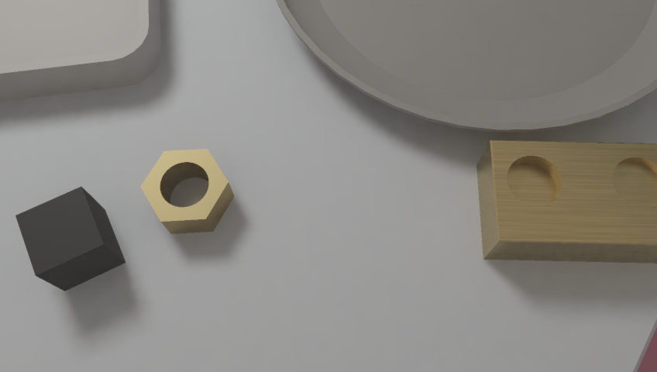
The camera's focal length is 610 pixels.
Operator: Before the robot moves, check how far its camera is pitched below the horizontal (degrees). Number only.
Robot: 68
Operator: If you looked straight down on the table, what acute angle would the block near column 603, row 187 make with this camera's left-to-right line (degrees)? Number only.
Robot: 1
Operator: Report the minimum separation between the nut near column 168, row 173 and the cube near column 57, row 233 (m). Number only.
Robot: 0.02
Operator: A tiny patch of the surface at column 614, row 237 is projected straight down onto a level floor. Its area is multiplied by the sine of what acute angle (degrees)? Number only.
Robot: 90
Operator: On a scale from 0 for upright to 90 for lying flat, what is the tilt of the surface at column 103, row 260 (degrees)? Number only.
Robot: 0
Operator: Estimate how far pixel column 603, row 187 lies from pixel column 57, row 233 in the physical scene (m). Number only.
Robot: 0.22
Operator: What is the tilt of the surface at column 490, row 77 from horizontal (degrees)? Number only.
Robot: 0
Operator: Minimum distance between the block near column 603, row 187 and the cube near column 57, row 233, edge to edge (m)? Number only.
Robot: 0.15
